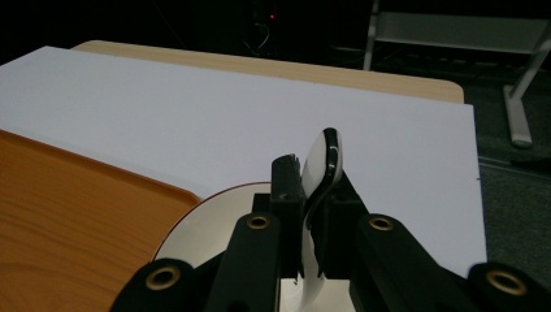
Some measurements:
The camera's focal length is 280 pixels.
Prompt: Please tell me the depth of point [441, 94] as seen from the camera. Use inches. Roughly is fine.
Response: 16 inches

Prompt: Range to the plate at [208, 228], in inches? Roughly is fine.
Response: 7 inches

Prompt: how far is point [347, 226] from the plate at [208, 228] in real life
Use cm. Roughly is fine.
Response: 11 centimeters

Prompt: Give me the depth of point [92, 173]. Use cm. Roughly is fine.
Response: 30 centimeters

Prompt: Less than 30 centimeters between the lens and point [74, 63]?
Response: Nope

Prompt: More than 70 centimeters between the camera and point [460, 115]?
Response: Nope

